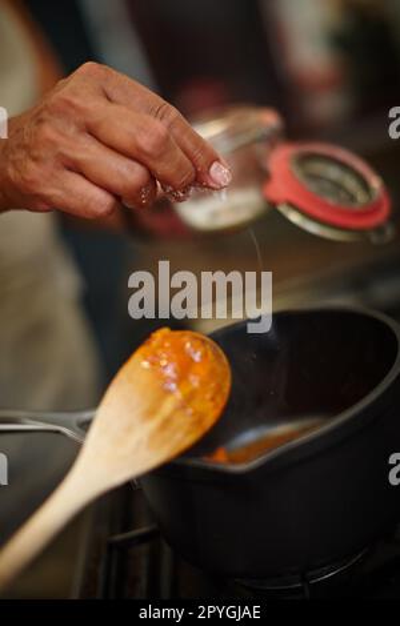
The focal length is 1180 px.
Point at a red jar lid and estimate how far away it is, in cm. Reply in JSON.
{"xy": [327, 187], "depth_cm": 84.7}
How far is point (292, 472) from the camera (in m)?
0.660
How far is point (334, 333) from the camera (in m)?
0.794
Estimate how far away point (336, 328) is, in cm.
79.0
